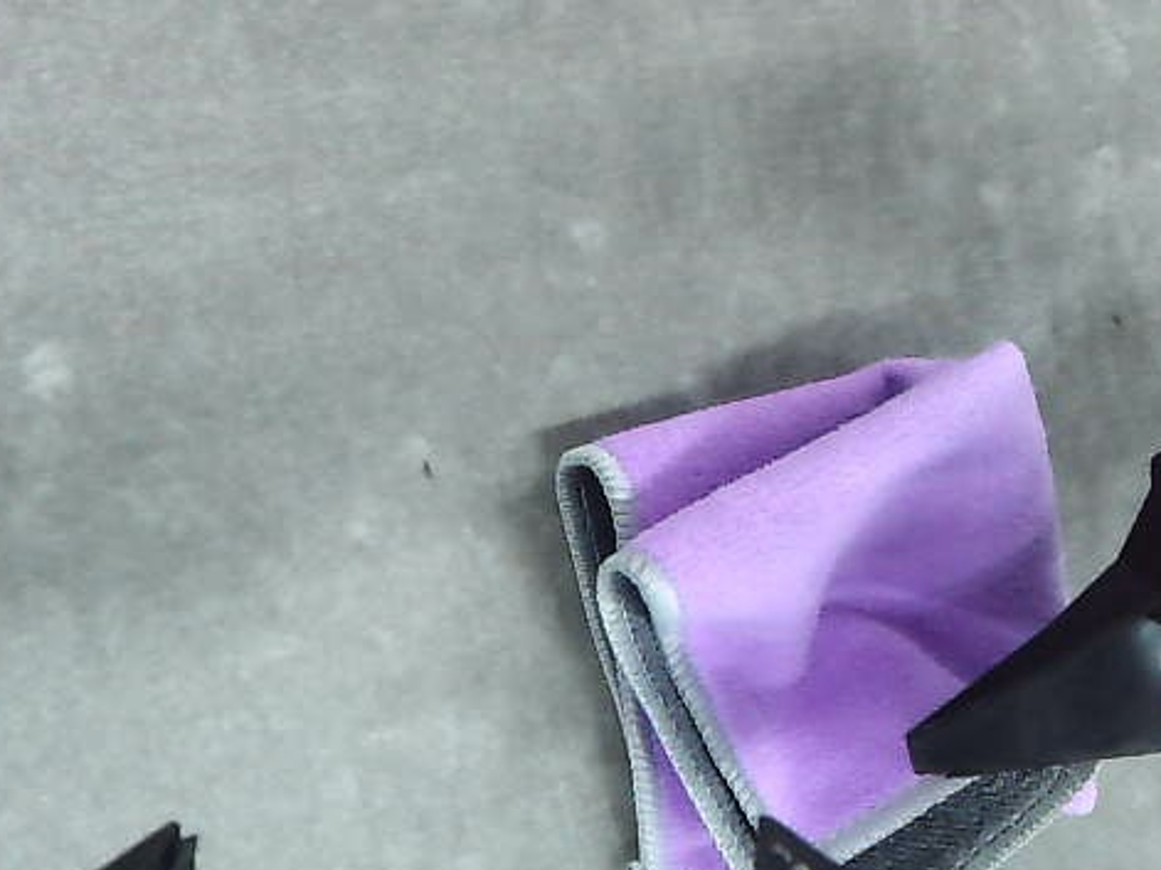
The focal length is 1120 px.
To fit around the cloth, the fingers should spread 0.115 m.
